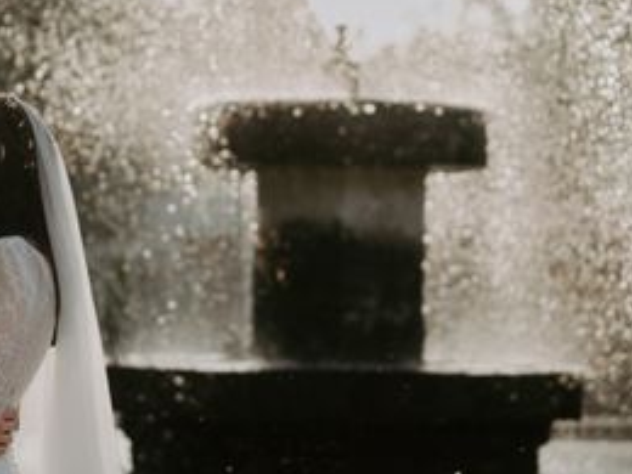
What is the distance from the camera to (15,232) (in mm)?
4911

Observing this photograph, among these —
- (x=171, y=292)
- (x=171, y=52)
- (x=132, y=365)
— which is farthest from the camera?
(x=171, y=292)

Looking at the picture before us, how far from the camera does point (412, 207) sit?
531 inches

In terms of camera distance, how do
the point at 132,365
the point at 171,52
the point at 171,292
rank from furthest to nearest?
the point at 171,292, the point at 171,52, the point at 132,365

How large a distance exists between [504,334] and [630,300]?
1.43 meters

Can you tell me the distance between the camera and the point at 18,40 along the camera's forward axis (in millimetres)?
34832

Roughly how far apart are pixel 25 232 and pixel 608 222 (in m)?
20.6

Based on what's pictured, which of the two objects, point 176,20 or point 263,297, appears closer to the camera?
point 263,297

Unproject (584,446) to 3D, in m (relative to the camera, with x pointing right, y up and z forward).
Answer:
(2.17, -1.68, 19.27)

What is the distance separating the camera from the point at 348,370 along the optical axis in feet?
39.6

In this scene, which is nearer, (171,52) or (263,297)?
(263,297)

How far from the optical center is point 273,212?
13477 mm

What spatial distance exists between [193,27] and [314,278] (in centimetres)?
1041

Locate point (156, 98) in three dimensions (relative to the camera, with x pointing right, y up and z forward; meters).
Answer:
(-1.83, 1.59, 27.29)

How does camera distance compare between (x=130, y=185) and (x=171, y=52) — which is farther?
(x=130, y=185)

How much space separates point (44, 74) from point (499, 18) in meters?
9.15

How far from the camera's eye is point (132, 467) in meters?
12.7

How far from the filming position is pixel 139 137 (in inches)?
1229

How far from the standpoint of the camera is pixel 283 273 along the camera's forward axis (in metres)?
13.6

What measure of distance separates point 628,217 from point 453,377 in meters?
13.6

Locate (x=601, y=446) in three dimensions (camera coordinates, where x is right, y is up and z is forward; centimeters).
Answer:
(232, -170, 1945)

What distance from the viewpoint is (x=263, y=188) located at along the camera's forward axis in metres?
13.6

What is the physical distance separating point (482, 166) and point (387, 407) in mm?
1983
